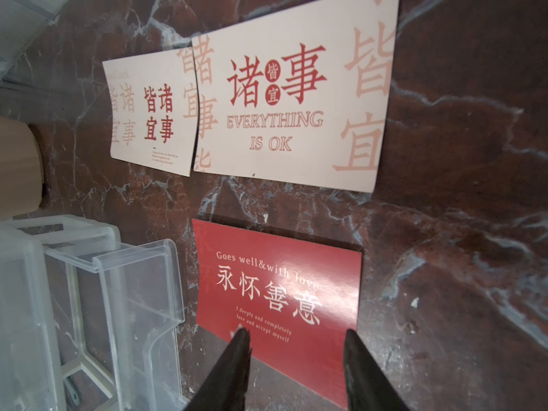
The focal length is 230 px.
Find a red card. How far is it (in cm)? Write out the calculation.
Location: (277, 284)
Endpoints: (260, 360), (284, 237)
Apparent size = √((284 − 260)² + (360 − 237)²) = 125 px
Actual size ≈ 9.6 cm
Distance = focal length × actual size ÷ apparent size = 230 × 9.6 ÷ 125 = 17.7 cm
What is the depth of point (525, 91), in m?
0.093
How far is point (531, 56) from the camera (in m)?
0.091
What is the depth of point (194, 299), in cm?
22.2
